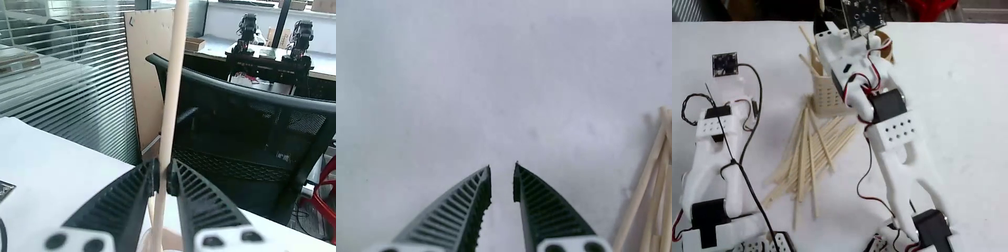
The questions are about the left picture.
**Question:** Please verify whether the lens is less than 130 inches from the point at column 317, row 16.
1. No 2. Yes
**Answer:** 2

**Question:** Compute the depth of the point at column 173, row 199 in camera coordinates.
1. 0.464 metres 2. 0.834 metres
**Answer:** 1

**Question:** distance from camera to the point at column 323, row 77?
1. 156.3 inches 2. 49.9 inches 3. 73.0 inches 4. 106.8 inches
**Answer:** 2

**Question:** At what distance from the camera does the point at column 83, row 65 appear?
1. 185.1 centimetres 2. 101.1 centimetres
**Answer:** 2

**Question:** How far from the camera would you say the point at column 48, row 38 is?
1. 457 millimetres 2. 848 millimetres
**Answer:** 2

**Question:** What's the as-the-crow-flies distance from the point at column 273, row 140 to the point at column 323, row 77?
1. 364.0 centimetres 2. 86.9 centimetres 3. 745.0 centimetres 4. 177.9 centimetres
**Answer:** 2

